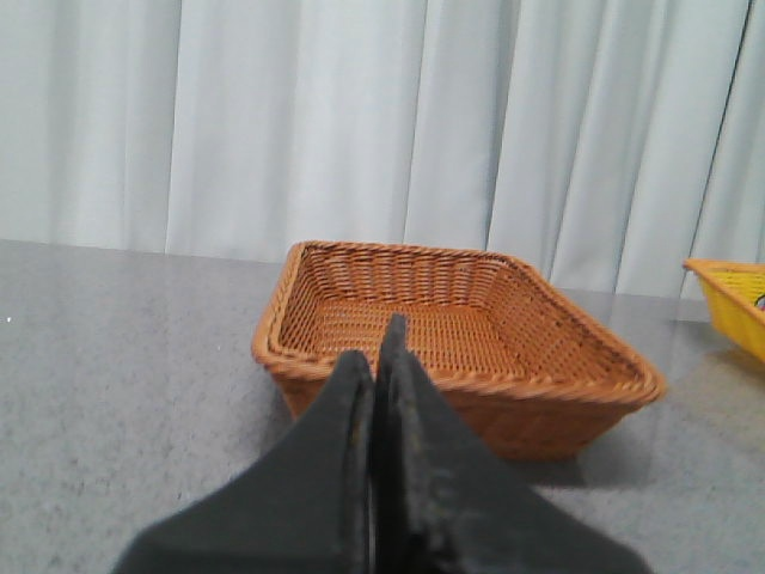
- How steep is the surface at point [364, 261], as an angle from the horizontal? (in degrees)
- 70°
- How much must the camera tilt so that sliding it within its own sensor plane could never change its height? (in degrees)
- 75°
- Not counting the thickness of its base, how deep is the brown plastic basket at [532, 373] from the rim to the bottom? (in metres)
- 0.05 metres
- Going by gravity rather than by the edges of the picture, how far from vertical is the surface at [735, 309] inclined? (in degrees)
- 29°
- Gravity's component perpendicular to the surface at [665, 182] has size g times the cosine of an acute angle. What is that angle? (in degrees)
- 89°
